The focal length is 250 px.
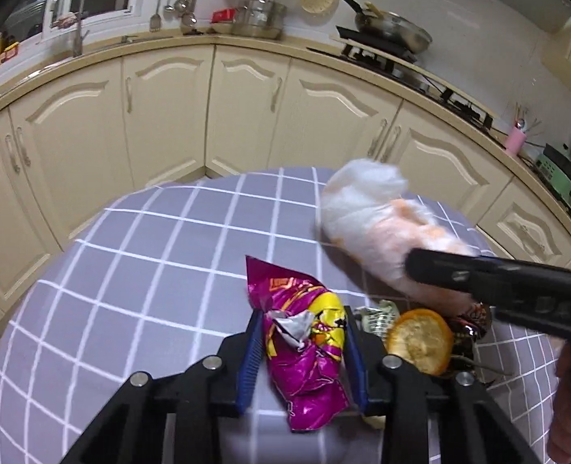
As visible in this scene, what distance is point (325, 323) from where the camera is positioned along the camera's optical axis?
0.10 meters

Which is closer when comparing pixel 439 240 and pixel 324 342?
pixel 324 342

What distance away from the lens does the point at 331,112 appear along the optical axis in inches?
30.30

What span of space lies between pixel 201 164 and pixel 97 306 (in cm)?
129.5

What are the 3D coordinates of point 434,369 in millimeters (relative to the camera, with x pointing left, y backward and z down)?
(-66, -83, 60)

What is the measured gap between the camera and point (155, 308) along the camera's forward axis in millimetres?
122

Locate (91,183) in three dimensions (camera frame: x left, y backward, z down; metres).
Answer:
(0.766, -0.751, -0.206)

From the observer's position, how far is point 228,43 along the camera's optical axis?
80.6cm

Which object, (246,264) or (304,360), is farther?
(246,264)

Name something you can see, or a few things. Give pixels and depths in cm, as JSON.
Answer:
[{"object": "white bag", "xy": [373, 219], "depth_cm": 14.1}]

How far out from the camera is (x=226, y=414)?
5.8cm

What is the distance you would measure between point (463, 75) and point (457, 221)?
1107 millimetres

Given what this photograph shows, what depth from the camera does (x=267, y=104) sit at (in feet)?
2.92

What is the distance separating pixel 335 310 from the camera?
10.7 centimetres

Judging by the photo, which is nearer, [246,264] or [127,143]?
[246,264]

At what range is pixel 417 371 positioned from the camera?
0.06 m

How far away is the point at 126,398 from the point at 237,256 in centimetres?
11.5

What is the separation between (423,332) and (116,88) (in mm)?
1022
